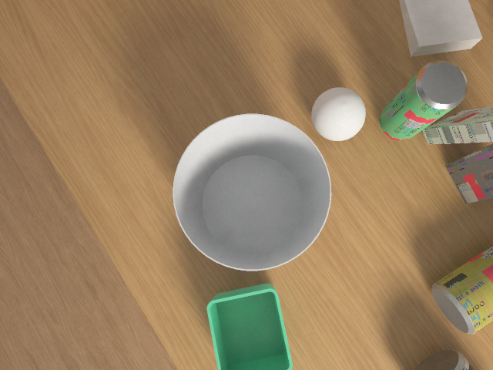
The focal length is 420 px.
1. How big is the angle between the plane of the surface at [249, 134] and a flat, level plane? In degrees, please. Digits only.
86
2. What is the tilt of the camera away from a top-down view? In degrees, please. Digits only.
9
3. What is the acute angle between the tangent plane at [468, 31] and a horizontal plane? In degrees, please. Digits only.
11
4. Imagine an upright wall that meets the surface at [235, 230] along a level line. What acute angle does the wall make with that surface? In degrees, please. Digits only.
90
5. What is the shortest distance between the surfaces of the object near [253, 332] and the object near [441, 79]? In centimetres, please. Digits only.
24.6
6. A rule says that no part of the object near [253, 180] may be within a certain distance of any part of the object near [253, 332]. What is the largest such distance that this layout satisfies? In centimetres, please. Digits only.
2.5
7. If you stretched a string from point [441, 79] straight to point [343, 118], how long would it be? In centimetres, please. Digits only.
11.2
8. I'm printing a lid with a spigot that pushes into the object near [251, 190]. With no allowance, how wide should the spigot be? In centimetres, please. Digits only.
15.3
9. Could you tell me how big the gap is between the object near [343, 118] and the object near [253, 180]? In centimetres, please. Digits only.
4.9
